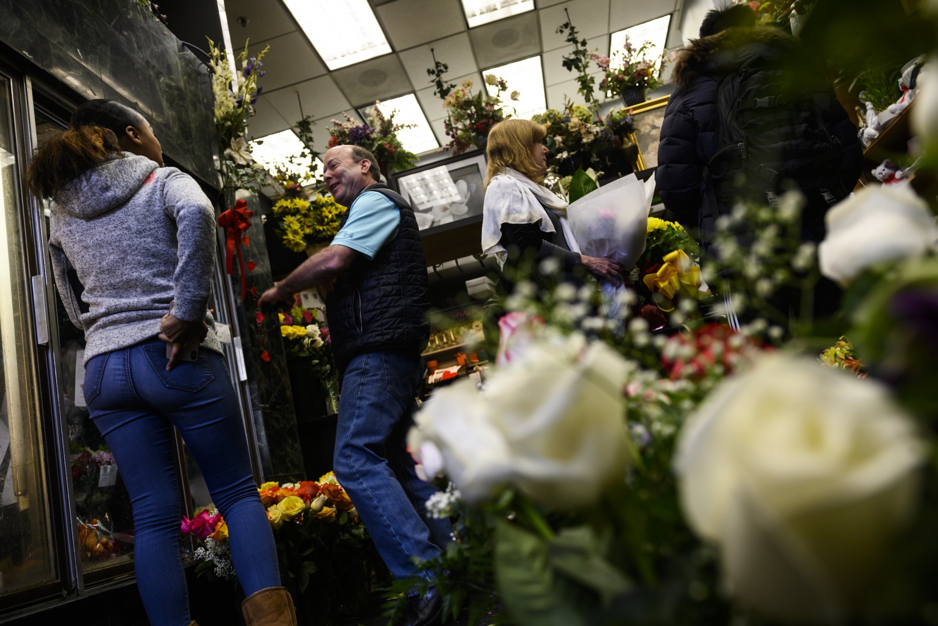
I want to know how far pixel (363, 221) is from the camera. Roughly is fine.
about 241 centimetres
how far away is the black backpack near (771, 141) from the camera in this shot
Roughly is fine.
about 203 centimetres
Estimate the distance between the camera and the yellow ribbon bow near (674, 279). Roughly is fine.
about 261 centimetres
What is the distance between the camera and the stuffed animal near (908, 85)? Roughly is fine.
about 251 centimetres
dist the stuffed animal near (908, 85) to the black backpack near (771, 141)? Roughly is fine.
about 84 centimetres
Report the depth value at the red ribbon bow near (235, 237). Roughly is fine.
about 342 centimetres
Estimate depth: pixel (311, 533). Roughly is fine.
about 276 centimetres
